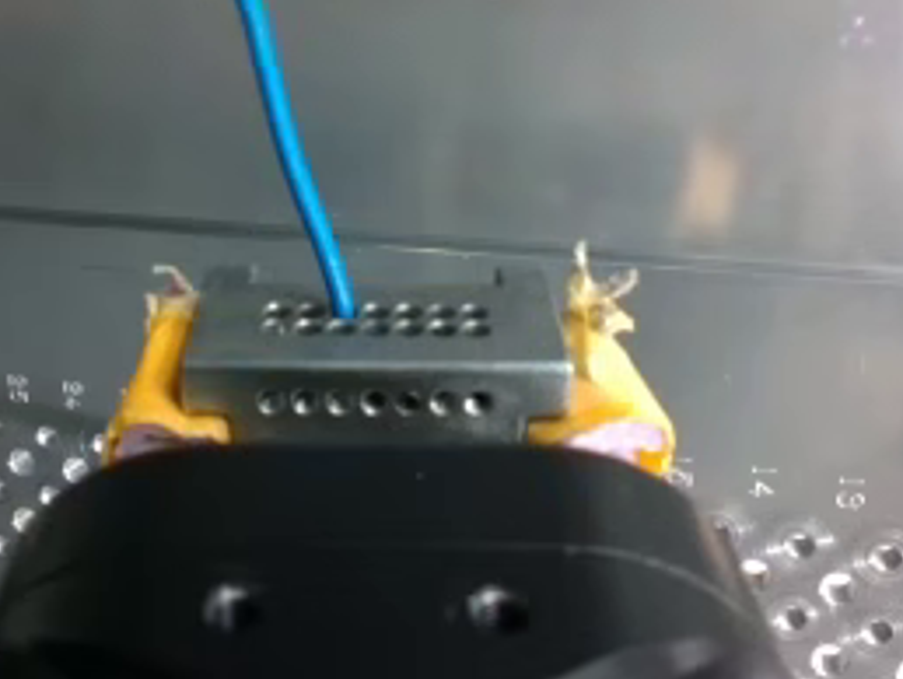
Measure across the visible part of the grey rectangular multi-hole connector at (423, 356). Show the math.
True size ~ 4.1 cm
Edge pixels: (187, 353), (565, 358)
Size in the image = sqrt((565 - 187)**2 + (358 - 353)**2) = 378 px
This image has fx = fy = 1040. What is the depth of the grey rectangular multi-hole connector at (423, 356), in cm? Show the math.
Depth = focal length * true size / size in the image = 1040 * 4.1 / 378 = 11.3 cm
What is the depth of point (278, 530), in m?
0.079
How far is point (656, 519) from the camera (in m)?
0.082
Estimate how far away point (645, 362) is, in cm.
26.4
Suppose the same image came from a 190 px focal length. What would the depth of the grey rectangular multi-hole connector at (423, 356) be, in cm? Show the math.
Depth = focal length * true size / size in the image = 190 * 4.1 / 378 = 2.1 cm
